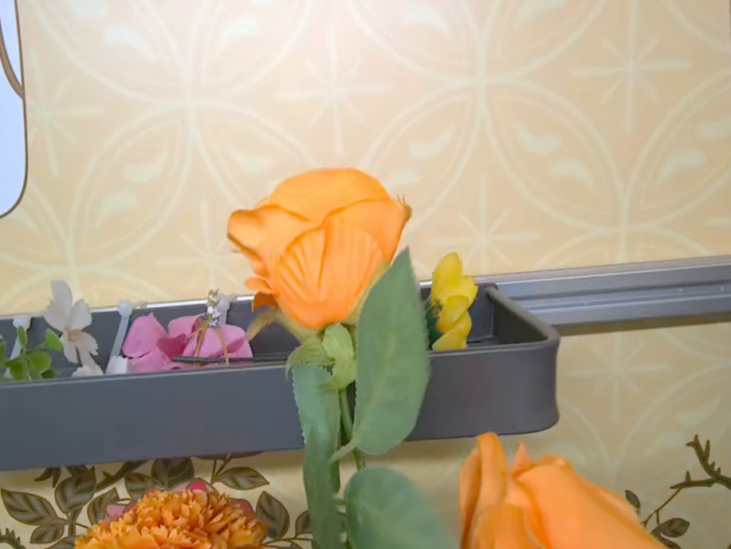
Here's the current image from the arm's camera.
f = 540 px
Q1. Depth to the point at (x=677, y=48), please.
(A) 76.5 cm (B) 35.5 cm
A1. (B) 35.5 cm

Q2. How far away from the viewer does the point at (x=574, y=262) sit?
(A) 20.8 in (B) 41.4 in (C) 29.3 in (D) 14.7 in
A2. (D) 14.7 in

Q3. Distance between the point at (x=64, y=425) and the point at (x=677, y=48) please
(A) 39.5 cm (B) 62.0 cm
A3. (A) 39.5 cm

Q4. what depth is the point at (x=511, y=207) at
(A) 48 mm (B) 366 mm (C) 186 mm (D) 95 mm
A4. (B) 366 mm

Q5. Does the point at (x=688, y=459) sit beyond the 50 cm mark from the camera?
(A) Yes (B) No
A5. (B) No

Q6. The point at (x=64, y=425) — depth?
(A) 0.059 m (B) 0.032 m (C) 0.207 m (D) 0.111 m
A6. (C) 0.207 m

